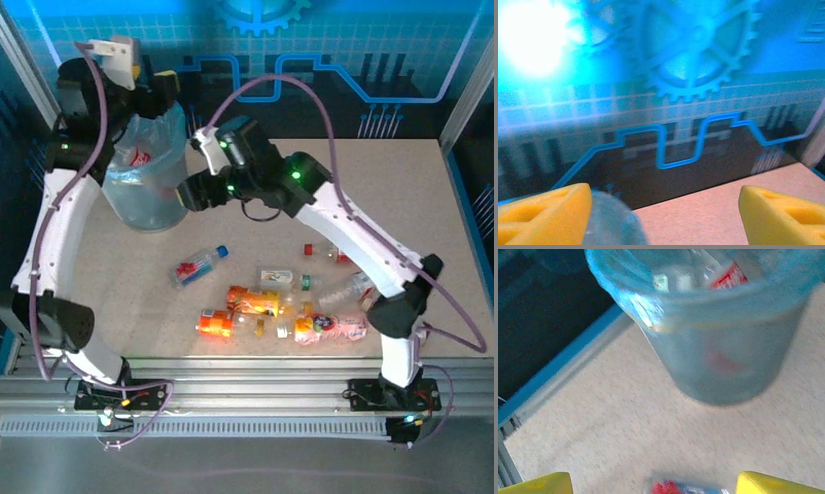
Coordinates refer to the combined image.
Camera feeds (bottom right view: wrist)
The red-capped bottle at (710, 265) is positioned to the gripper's right.
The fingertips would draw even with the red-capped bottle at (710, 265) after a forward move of 39 centimetres.
